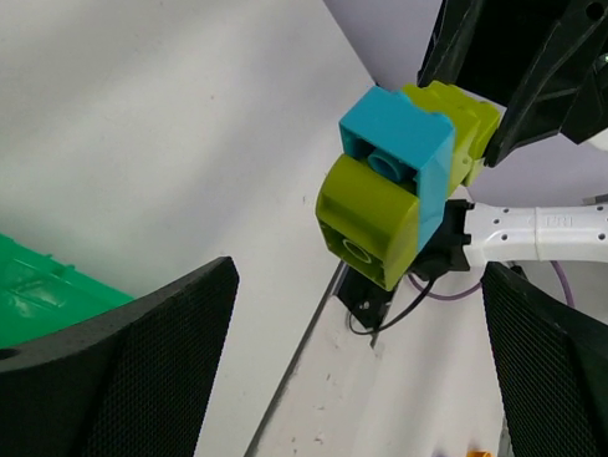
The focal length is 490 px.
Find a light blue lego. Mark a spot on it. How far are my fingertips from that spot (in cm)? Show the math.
Where the fingertips would meet: pixel (357, 267), depth ≈ 14.9 cm
Light blue lego: pixel (404, 141), depth ≈ 14.6 cm
Forward = object depth - fingertip depth = 14.6 - 14.9 = -0.3 cm
Right of the fingertips ≈ 1.4 cm
Down from the fingertips ≈ -3.8 cm
Distance = sqrt(forward^2 + right^2 + down^2) = sqrt((-0.3)^2 + 1.4^2 + (-3.8)^2) = 4.1 cm
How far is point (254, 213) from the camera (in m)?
0.52
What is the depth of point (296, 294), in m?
0.55
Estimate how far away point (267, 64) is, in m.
0.58
